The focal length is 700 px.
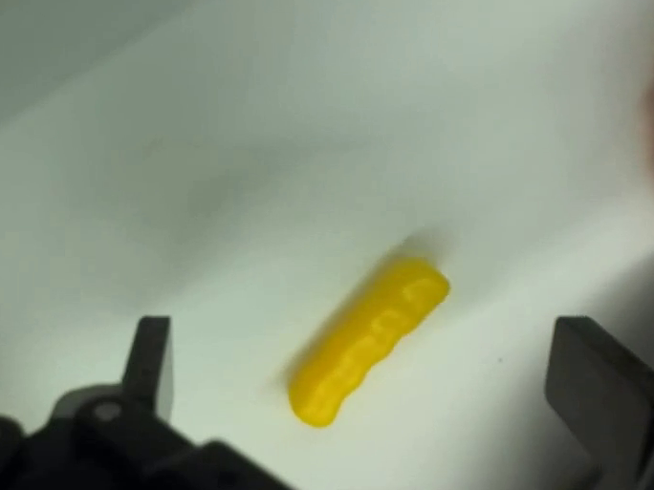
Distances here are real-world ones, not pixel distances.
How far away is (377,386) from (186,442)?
0.107 m

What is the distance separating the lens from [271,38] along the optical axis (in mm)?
166

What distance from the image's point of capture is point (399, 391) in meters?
0.202

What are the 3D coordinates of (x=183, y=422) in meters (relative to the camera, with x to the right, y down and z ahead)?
(-0.040, 0.050, 0.192)

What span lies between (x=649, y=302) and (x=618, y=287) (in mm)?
11

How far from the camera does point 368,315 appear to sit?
18.9 centimetres

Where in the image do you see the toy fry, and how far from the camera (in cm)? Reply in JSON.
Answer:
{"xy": [367, 343], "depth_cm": 18.9}

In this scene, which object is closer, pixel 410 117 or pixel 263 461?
pixel 410 117

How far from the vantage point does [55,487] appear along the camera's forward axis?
4.20 inches

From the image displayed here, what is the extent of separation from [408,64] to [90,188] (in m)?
0.083

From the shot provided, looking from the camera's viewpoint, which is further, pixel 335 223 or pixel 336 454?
pixel 336 454

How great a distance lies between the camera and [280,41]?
166 mm

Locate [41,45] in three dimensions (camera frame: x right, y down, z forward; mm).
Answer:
(-66, -47, 156)

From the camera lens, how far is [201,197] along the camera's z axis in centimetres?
17.4

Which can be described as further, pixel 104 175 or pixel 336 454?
pixel 336 454

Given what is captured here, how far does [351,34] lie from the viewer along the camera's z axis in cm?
16.9

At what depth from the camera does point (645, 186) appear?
0.645 feet

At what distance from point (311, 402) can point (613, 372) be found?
77 mm
